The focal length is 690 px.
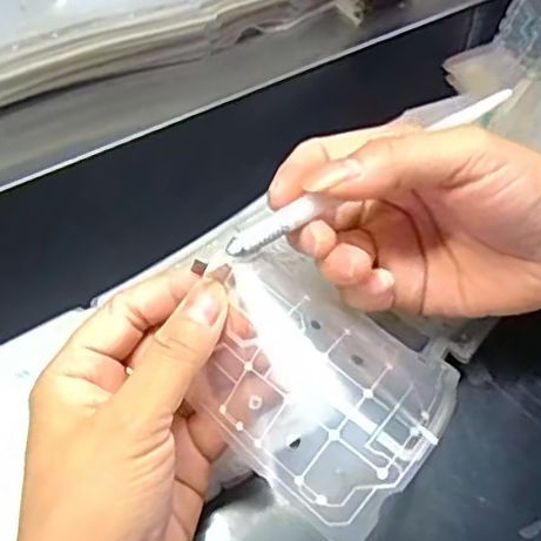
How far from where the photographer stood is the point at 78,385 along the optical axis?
9.08 inches

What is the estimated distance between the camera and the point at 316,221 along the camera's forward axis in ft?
0.818

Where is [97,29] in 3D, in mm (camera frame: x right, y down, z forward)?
(-96, -132, 381)

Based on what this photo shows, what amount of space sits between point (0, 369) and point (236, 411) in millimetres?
127

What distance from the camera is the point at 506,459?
0.293 metres

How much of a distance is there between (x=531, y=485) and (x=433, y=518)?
0.043 meters

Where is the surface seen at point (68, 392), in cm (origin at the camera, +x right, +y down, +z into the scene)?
(-6.9, 4.2, 22.8)

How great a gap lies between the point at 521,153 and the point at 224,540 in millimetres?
179

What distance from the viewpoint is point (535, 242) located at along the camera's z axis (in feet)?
0.859

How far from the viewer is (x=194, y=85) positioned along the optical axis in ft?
1.434

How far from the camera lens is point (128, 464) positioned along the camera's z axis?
0.670 ft

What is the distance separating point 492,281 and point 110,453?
161 mm

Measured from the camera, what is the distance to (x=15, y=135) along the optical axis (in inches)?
15.86

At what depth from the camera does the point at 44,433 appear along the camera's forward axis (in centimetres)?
21.8

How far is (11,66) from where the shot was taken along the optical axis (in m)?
0.371

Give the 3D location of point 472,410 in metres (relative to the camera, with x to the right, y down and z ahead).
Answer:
(0.085, 0.061, 0.305)

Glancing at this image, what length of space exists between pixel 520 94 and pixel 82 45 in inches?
9.67
